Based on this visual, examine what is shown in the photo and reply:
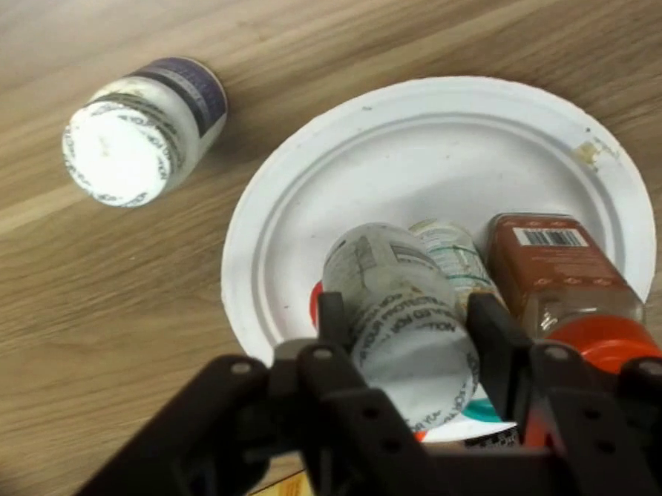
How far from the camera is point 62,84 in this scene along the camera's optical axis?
10.41 inches

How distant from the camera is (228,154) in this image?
0.910 feet

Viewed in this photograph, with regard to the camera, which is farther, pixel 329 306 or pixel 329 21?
pixel 329 21

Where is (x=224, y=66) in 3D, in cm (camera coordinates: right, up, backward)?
(-5.1, 8.6, -25.7)

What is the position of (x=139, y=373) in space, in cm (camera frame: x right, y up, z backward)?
(-12.5, -8.2, -35.0)

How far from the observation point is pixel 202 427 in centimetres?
9.8

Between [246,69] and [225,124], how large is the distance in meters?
0.029

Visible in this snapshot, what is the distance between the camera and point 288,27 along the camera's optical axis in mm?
248

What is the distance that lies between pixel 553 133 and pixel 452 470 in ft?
0.633

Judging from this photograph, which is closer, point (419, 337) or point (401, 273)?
point (419, 337)

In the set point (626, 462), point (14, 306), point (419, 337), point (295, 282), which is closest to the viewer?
point (626, 462)

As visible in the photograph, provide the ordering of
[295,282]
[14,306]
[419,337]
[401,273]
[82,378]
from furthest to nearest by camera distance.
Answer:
[82,378]
[14,306]
[295,282]
[401,273]
[419,337]

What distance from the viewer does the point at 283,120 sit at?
268mm

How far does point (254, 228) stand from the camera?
273 mm

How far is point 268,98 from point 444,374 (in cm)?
16.7

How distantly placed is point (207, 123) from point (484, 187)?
0.458 ft

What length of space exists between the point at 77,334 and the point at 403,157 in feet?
0.754

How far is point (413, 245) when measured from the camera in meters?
0.194

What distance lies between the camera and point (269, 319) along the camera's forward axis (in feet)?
1.013

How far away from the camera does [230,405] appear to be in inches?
4.11

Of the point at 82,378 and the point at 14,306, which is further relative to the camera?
the point at 82,378

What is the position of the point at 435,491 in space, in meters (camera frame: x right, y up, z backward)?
(0.014, -0.034, -0.076)

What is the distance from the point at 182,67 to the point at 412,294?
14.9cm
